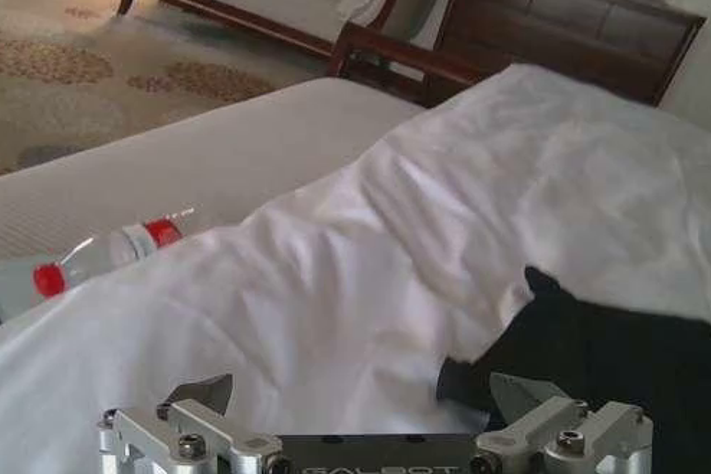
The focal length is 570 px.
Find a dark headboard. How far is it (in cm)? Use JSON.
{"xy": [517, 10], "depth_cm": 274.5}
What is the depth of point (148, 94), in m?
2.38
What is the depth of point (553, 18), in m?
2.69
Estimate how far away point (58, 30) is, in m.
2.78
